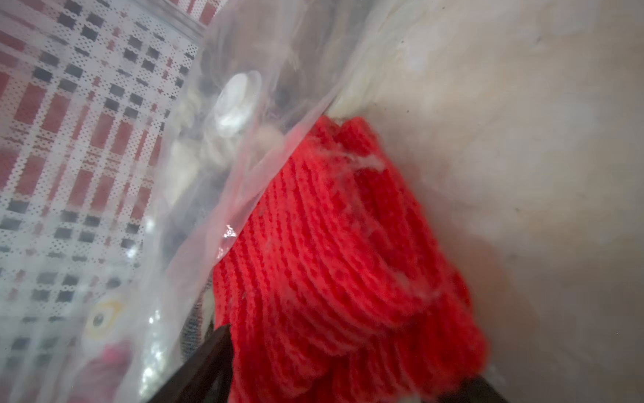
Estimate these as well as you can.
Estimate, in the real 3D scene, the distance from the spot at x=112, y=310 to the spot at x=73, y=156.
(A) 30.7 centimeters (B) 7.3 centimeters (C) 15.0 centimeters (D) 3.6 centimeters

(A) 30.7 centimeters

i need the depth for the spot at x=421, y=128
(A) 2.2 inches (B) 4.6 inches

(B) 4.6 inches

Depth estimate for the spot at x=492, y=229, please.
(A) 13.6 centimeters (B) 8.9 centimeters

(B) 8.9 centimeters

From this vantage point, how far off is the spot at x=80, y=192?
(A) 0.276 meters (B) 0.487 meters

(B) 0.487 meters

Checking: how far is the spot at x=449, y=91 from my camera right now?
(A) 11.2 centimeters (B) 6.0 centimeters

(A) 11.2 centimeters

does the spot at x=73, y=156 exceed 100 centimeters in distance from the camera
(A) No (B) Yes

(A) No

